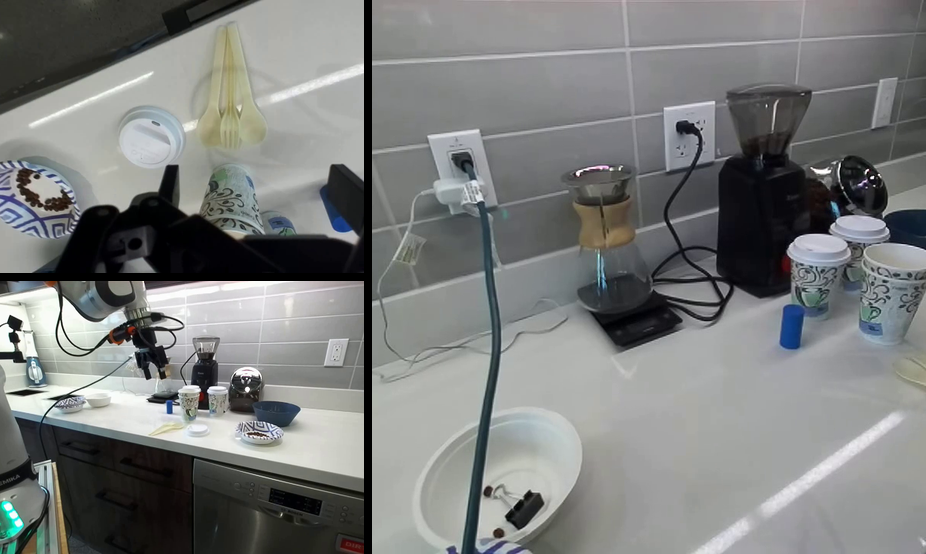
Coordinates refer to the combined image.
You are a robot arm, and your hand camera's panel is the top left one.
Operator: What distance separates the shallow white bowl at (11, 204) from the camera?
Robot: approx. 47.2 centimeters
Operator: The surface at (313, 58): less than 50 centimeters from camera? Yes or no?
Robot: yes
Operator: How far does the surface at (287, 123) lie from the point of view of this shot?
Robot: approx. 34.1 centimeters
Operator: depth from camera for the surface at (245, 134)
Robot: approx. 35.7 centimeters
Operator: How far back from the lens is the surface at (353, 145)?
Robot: approx. 33.9 centimeters
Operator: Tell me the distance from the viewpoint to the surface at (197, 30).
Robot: approx. 30.6 centimeters
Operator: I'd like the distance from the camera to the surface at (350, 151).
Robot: approx. 34.4 centimeters
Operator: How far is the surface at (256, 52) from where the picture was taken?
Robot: approx. 30.6 centimeters
